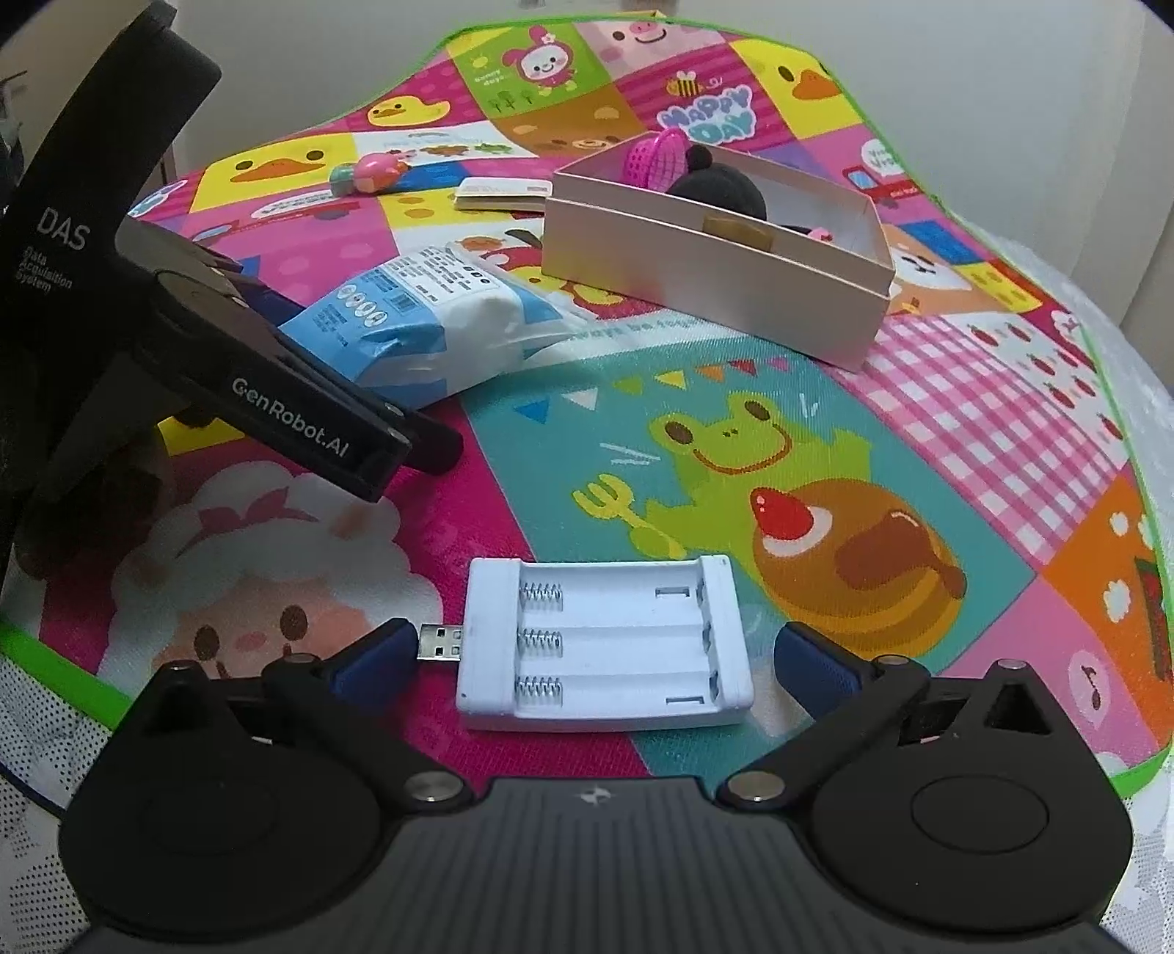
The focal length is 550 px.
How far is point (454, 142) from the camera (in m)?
0.563
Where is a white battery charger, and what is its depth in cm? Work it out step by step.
Location: (602, 646)
Edges: (457, 646), (745, 641)
Size in the image = sqrt((745 - 457)^2 + (646 - 641)^2) = 288 px
Actual size: about 6.9 cm
Distance = focal length * actual size / size in the image = 550 * 6.9 / 288 = 13.2 cm
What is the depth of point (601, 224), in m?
0.282
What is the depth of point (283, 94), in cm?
125.8
